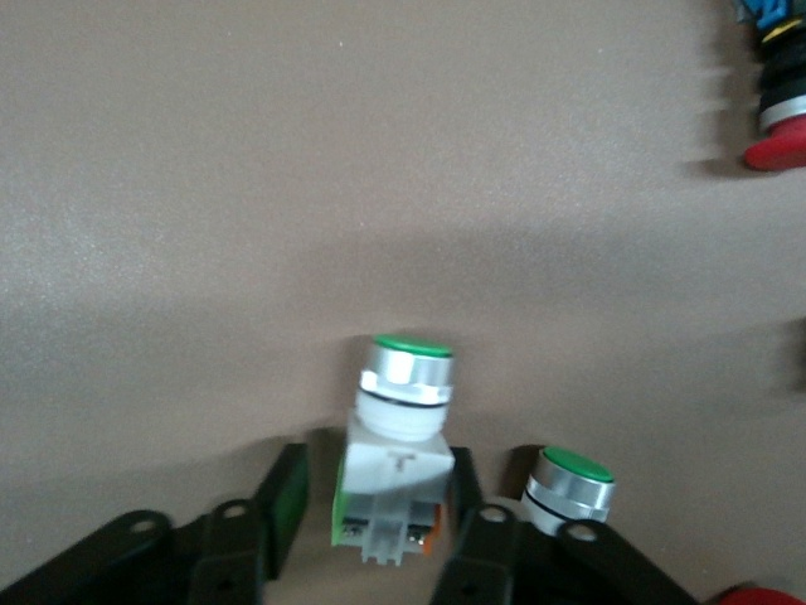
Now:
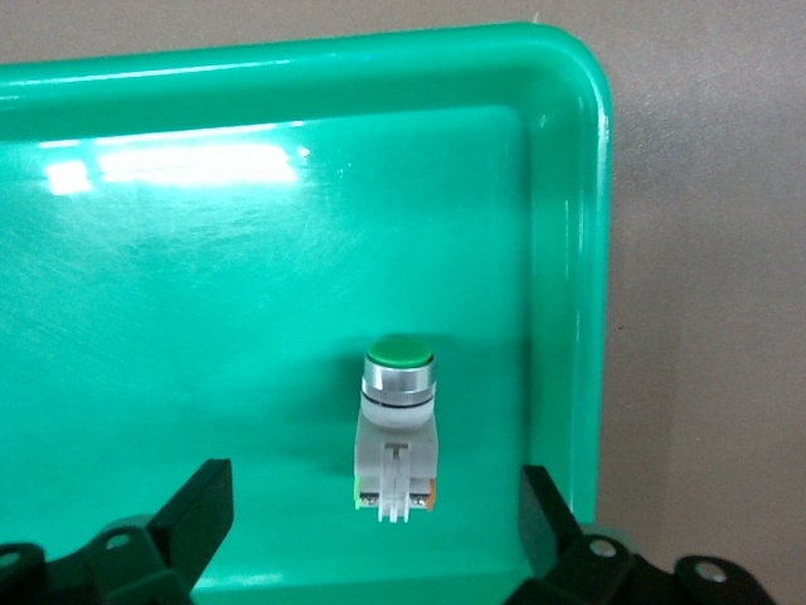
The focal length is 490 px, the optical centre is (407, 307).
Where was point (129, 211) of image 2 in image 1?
out of view
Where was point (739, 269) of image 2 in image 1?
[12, 298]
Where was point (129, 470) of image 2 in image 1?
out of view
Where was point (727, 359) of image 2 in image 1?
[34, 423]
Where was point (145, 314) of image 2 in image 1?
out of view
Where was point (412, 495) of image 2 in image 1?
moved
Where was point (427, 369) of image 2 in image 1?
moved
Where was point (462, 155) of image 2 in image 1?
out of view
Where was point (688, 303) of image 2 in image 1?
out of view
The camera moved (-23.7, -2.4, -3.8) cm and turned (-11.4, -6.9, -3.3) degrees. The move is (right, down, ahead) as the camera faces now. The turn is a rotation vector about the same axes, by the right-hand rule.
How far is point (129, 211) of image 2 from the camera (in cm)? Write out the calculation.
Same point in image 1: out of view, so can't triangulate
Depth: about 18.5 cm
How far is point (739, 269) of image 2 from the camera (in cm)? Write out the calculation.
Same point in image 1: (12, 298)
Lens distortion: small
With the camera's turn undone = (12, 298) rotated by (11.4, 6.9, 3.3) degrees = (96, 184)
Parallax in x = 96 - 739 = -643 px
Pixels from centre = 96 - 407 = -311 px
Depth = (focal length * move right - pixels from centre * move ahead) / parallax = (490 * (-23.7) - (-311) * (-3.8)) / (-643) = (-11613 - 1181.8) / (-643) = -12794.8 / (-643) = 19.9 cm
